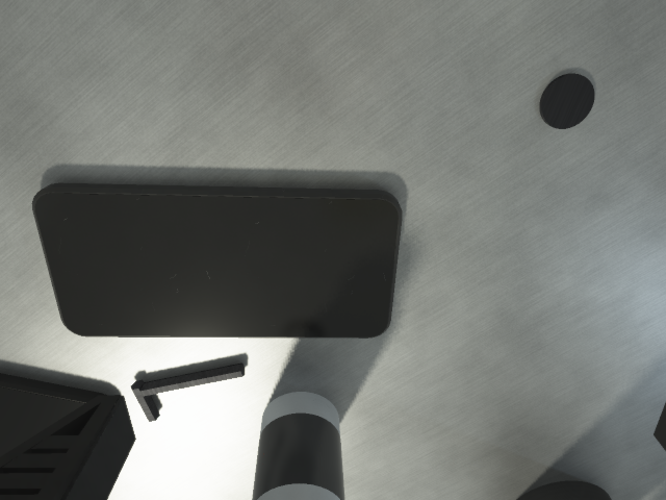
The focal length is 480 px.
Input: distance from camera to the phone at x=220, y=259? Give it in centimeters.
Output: Relative to the camera, the phone at x=220, y=259 sits at a depth of 20.4 centimeters.
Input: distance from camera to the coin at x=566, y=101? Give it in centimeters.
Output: Relative to the camera, the coin at x=566, y=101 sits at a depth of 18.7 centimeters.
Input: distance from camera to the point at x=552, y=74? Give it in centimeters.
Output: Relative to the camera, the point at x=552, y=74 sits at a depth of 18.4 centimeters.
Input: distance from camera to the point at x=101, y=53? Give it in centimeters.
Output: Relative to the camera, the point at x=101, y=53 sits at a depth of 17.4 centimeters.
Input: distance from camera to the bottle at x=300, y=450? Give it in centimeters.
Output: Relative to the camera, the bottle at x=300, y=450 sits at a depth of 21.6 centimeters.
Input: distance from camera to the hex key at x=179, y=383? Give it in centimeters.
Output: Relative to the camera, the hex key at x=179, y=383 sits at a depth of 23.6 centimeters.
